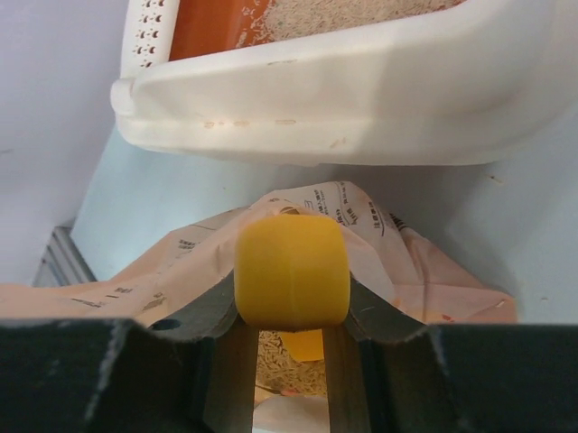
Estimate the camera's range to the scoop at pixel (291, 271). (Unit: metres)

0.076

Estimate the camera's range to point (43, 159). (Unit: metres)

0.572

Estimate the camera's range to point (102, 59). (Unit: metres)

0.550

